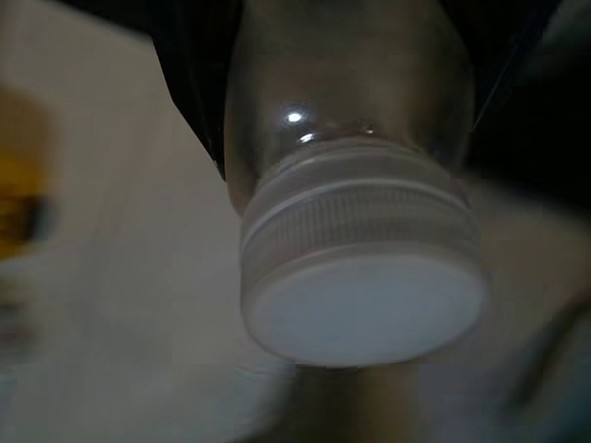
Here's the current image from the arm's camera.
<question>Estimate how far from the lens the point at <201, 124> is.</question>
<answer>7.7 cm</answer>
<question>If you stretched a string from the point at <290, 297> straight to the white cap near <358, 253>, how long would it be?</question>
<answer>1.3 cm</answer>
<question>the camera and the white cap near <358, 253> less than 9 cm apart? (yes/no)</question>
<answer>Yes</answer>
